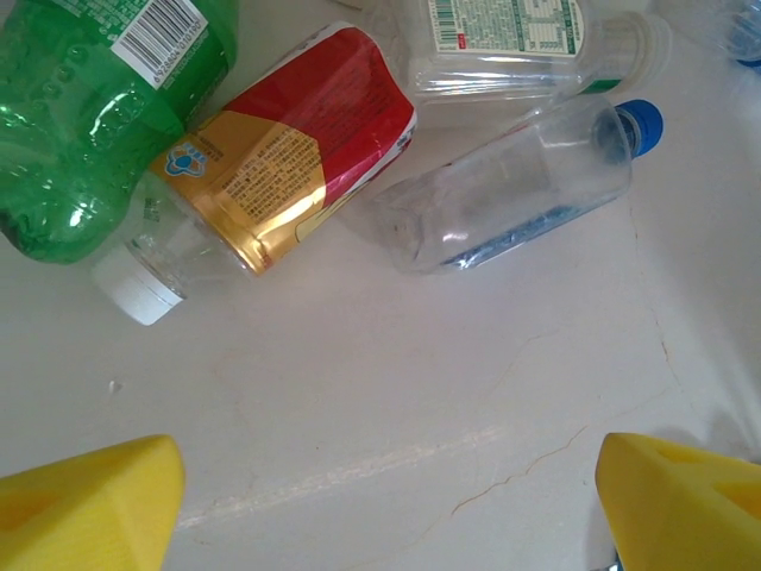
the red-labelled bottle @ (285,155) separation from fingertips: 11.1 cm.
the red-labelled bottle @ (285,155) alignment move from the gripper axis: Left 3.5 cm, then up 4.2 cm.
